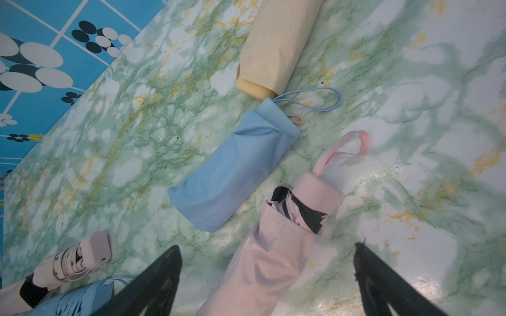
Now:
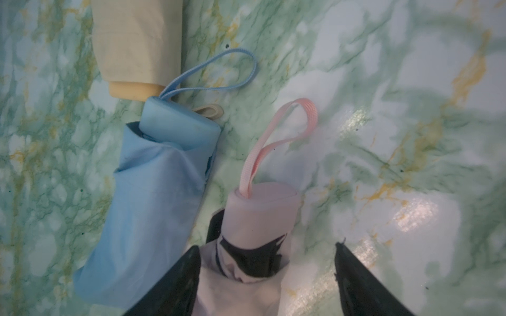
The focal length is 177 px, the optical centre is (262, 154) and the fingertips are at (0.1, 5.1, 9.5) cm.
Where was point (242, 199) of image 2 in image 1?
[315, 176]
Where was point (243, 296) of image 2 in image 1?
[297, 235]
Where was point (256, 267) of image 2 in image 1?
[309, 221]
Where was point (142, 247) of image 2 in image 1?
[226, 187]
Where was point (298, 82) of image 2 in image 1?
[365, 122]
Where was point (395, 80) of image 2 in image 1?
[434, 145]
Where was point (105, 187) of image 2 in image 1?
[196, 142]
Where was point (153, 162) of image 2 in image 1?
[263, 136]
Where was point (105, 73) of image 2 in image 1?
[244, 74]
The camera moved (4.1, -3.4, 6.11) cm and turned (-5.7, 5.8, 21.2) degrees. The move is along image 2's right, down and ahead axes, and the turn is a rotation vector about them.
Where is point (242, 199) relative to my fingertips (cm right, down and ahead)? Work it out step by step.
In image 1: (315, 176)
Lens distortion: small
Corrected for the turn = (315, 176) rotated by (5.7, -5.8, -21.2) degrees = (297, 142)
Shift in y = 142 - 199 = -57 px
Pixels from centre = 142 - 154 = -12 px
Depth = (focal length * move down - pixels from centre * move ahead) / shift = (177 * (-3.4) - (-12) * 6.11) / (-57) = (-601.8 - (-73.32)) / (-57) = -528.48 / (-57) = 9.3 cm
Right of the camera: about -1.0 cm
Down from the camera: about 2.2 cm
From the fingertips = (right, down, depth) - fingertips = (-1.0, 2.2, 9.3) - (0.1, 5.1, 9.5) = (-1.1, -2.9, -0.2) cm
Is that point where the fingertips would close? no
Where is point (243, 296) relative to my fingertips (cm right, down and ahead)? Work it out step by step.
In image 1: (297, 235)
Lens distortion: small
Corrected for the turn = (297, 235) rotated by (5.7, -5.8, -21.2) degrees = (300, 200)
Shift in y = 200 - 296 = -96 px
Pixels from centre = 200 - 154 = 46 px
Depth = (focal length * move down - pixels from centre * move ahead) / shift = (177 * (-3.4) - 46 * 6.11) / (-96) = (-601.8 - 281.06) / (-96) = -882.86 / (-96) = 9.2 cm
Right of the camera: about -1.0 cm
Down from the camera: about 6.9 cm
From the fingertips = (right, down, depth) - fingertips = (-1.0, 6.9, 9.2) - (0.1, 5.1, 9.5) = (-1.1, 1.8, -0.3) cm
Is that point where the fingertips would close? maybe
